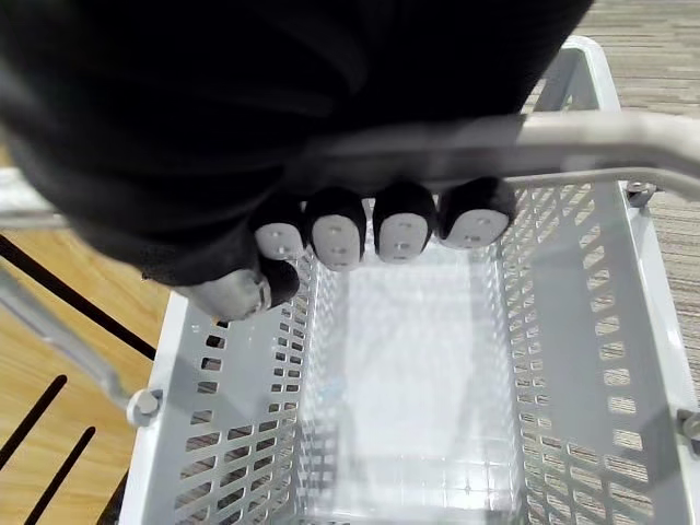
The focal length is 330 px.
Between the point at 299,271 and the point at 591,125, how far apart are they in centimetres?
30.9

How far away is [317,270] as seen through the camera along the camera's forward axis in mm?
403

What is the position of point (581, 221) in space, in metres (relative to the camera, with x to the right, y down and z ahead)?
(0.156, -0.035, 0.214)

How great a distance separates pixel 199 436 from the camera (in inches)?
7.95

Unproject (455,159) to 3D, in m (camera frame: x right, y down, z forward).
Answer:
(0.025, -0.026, 0.073)

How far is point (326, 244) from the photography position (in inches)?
3.55

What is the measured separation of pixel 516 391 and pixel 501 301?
0.301 feet

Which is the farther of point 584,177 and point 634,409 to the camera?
point 634,409

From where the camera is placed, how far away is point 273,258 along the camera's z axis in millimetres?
97

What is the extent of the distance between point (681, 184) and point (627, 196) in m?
0.130

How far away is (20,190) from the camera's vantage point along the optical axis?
3.18 inches

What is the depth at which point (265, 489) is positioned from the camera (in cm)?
27.7

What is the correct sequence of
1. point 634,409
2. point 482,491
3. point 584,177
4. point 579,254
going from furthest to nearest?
point 482,491 → point 579,254 → point 634,409 → point 584,177

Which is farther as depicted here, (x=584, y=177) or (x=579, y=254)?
(x=579, y=254)

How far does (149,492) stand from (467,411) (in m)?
0.278

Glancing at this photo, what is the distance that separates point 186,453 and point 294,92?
207mm

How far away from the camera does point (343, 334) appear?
37.7cm

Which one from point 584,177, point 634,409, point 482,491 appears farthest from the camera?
point 482,491

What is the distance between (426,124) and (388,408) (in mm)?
323

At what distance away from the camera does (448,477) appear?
0.312 metres

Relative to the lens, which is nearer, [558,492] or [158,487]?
[158,487]

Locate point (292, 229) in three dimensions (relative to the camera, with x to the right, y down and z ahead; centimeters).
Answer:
(-1.2, -1.2, 8.4)

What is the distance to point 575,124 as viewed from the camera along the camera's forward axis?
0.067m
